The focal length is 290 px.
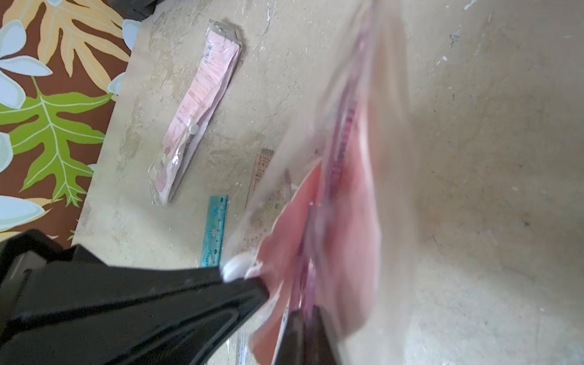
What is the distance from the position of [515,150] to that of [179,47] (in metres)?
0.469

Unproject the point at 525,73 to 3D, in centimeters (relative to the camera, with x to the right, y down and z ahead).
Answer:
(13.3, -5.8, 15.6)

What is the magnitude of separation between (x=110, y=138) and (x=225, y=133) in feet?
1.237

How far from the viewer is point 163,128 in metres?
0.440

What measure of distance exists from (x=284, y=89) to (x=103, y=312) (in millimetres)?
227

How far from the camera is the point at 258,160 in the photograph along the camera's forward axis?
288 millimetres

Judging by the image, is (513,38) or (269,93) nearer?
(513,38)

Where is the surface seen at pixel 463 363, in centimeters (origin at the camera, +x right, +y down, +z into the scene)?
(9.2, 9.0, 15.6)

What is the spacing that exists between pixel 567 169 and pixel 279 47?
25.5 centimetres

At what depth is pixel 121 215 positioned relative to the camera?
47.5cm

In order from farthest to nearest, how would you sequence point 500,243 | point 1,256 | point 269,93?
point 269,93
point 500,243
point 1,256

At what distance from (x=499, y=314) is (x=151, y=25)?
2.162 feet

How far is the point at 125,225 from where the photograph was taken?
0.459 m

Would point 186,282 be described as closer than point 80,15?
Yes

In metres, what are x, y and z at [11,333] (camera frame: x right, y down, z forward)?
(-0.093, 0.046, 0.102)

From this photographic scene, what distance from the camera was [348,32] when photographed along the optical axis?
9.35 inches

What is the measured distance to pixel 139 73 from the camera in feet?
1.812

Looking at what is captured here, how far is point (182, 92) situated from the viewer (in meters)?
0.423

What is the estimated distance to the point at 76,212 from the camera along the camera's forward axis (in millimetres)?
649

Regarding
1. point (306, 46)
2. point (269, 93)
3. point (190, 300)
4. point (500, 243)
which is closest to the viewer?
point (190, 300)

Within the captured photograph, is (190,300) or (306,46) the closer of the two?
(190,300)

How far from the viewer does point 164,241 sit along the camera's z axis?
1.231 ft

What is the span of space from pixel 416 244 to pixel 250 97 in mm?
221
